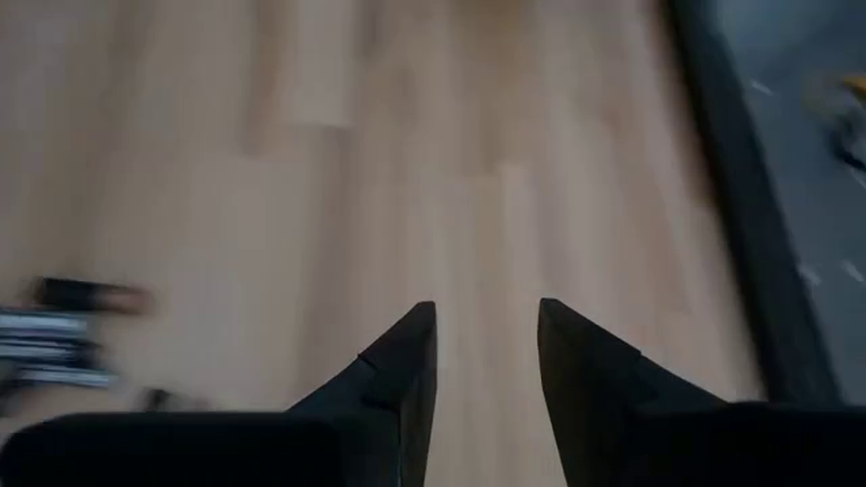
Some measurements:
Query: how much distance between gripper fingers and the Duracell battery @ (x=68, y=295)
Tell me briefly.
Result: 21.4 cm away.
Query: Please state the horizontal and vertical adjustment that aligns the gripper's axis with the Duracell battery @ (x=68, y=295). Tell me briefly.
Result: Move the gripper 18.8 cm left and 4.1 cm down.
